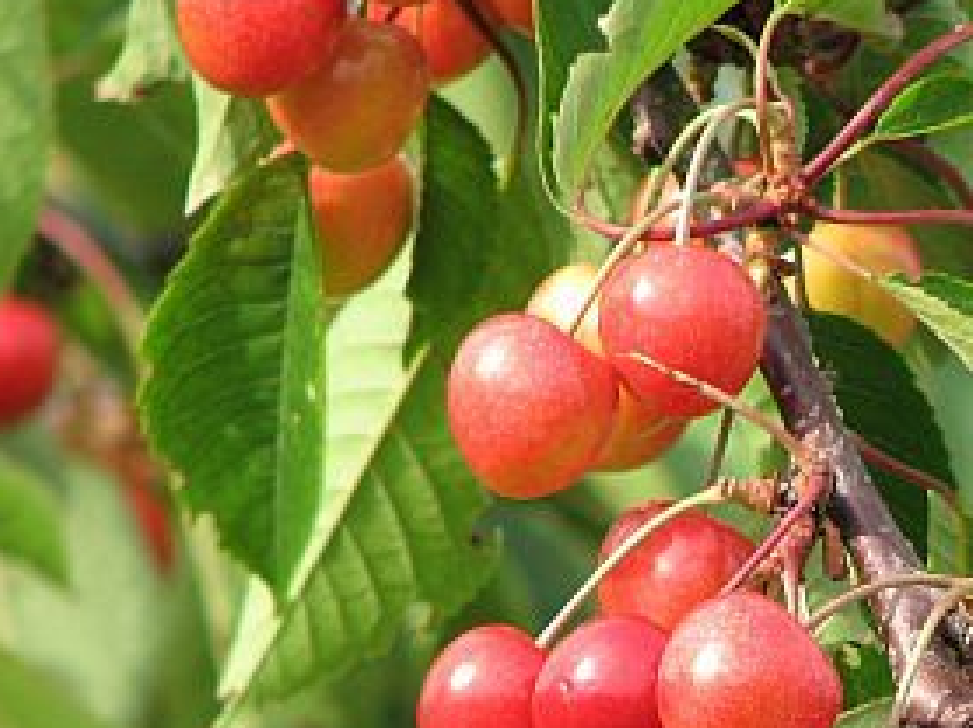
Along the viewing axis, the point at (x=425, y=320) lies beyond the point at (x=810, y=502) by 3.6 inches.
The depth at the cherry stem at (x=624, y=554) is 20.7 inches.
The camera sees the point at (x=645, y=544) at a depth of 20.7 inches.
